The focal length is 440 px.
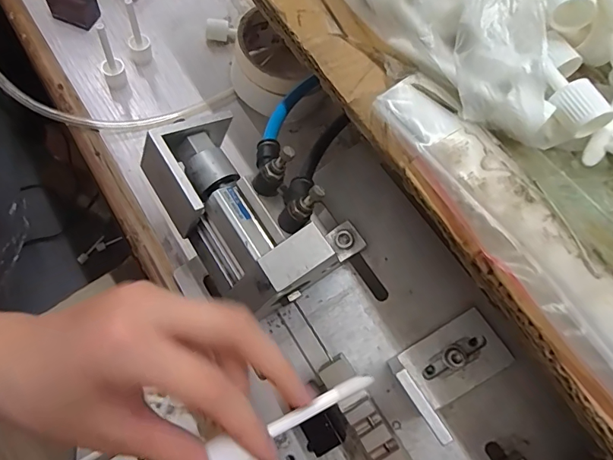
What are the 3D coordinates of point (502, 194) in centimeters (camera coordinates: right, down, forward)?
(8.0, -1.5, 19.4)

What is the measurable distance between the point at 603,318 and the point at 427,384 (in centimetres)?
11.3

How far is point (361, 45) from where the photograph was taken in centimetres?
23.3

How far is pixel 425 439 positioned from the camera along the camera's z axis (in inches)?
10.63

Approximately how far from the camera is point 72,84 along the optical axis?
0.354 m

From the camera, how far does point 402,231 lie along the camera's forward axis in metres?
0.287

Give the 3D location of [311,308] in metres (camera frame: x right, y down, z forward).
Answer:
(0.002, 0.050, 0.288)

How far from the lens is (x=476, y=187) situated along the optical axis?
0.195m

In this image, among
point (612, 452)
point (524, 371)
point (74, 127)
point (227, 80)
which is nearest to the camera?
point (612, 452)

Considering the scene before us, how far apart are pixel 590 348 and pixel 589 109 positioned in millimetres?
104

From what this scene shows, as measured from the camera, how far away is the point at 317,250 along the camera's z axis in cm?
22.5

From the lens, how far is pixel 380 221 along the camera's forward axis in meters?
0.291

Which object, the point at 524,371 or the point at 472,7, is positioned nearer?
the point at 472,7

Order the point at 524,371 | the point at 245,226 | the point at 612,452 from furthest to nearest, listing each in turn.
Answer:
the point at 524,371 → the point at 245,226 → the point at 612,452

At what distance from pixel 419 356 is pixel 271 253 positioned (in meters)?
0.112

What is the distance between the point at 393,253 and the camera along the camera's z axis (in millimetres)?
288

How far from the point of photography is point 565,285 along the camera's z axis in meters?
0.181

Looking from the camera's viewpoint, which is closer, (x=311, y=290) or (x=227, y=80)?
(x=311, y=290)

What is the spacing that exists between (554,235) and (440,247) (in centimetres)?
9.5

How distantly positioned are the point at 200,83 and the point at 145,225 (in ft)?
0.480

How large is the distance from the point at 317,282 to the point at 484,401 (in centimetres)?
11.4

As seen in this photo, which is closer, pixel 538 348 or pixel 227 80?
pixel 538 348

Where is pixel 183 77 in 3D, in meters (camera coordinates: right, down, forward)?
(-0.113, -0.139, 0.384)
